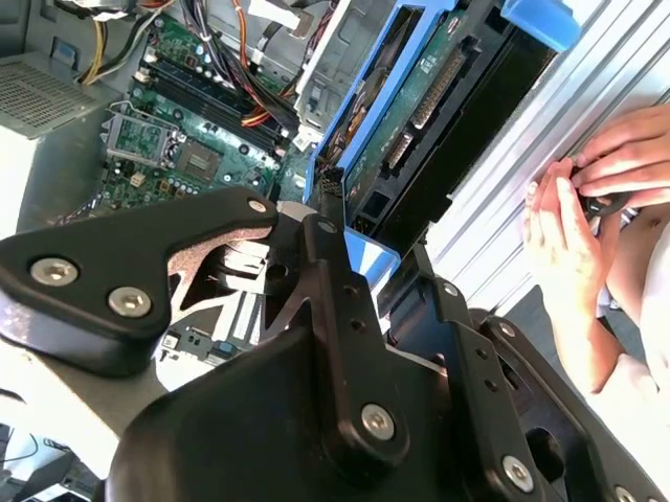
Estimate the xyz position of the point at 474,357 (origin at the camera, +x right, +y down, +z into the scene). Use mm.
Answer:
(31, 24, 91)

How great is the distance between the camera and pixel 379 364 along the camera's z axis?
0.076 m

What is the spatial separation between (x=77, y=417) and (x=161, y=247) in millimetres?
32

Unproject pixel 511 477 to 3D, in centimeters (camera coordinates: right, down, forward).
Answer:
(2.9, 3.7, 6.7)

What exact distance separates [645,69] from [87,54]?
55.8cm

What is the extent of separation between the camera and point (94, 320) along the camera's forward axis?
6.1 cm

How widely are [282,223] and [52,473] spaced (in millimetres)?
2550

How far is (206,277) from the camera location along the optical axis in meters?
0.110

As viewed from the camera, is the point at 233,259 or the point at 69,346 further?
the point at 233,259

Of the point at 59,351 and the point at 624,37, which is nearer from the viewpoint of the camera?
the point at 59,351

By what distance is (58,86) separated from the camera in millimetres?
379

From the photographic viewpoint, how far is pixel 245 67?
0.356 metres

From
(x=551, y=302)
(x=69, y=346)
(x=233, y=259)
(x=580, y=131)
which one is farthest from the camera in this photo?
(x=551, y=302)

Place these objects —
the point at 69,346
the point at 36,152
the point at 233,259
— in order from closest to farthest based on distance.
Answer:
the point at 69,346 < the point at 233,259 < the point at 36,152

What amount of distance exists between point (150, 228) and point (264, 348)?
3.4cm

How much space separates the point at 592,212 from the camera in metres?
0.445

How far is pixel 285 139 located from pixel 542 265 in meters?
0.328

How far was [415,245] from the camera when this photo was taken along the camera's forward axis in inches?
5.54

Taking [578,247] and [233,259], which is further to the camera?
[578,247]

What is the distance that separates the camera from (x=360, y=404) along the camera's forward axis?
0.065 m

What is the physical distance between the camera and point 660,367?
55.8cm

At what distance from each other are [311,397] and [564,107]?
472 millimetres

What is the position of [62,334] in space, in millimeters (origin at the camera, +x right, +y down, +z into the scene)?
(-40, 13, 61)
